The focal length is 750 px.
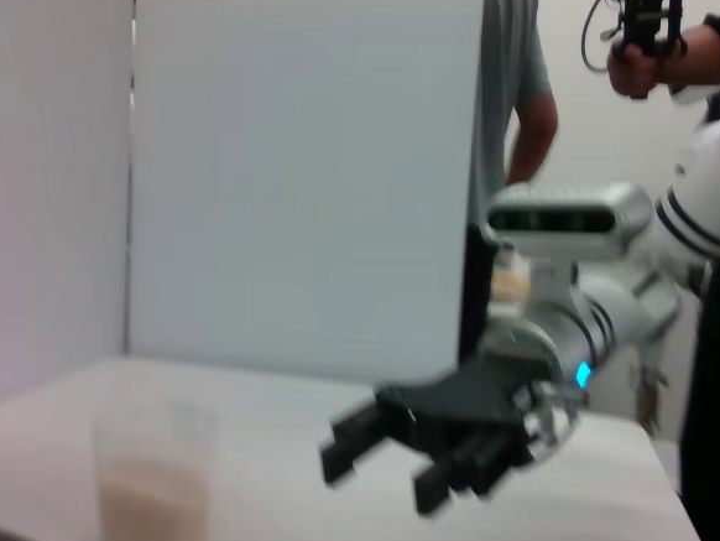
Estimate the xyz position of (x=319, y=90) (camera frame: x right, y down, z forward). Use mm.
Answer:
(-43, -194, 814)

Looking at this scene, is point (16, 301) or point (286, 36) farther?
point (286, 36)

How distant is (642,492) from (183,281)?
539mm

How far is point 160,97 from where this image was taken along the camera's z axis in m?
0.858

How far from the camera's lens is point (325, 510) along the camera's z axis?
0.508 metres

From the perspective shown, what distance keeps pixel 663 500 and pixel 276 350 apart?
44.4 centimetres

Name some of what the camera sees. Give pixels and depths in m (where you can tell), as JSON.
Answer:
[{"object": "cup", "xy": [152, 487], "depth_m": 0.368}, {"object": "person", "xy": [520, 89]}]

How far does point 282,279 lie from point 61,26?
13.44 inches

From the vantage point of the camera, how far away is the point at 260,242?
0.853 m

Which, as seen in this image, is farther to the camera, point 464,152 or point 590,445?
point 464,152

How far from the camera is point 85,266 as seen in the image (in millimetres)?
814

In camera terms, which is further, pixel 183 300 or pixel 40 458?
pixel 183 300

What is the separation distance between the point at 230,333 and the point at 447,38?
40.5cm

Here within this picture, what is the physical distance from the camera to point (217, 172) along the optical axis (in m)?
0.854

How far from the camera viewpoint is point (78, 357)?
81.5 cm

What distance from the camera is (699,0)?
2133mm

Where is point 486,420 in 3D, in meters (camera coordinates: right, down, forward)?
(0.061, 0.073, 0.368)

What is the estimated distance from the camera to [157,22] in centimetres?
84.6
